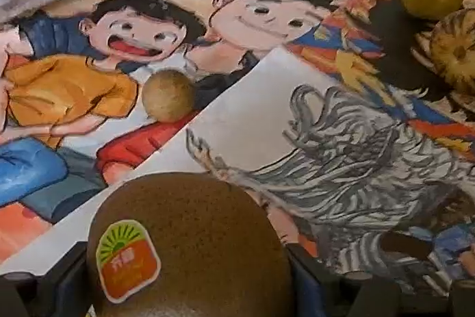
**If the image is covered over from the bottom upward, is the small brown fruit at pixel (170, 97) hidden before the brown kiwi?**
No.

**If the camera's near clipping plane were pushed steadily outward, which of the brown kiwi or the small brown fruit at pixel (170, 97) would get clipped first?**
The brown kiwi.

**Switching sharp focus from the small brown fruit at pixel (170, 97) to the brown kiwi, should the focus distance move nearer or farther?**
Nearer.

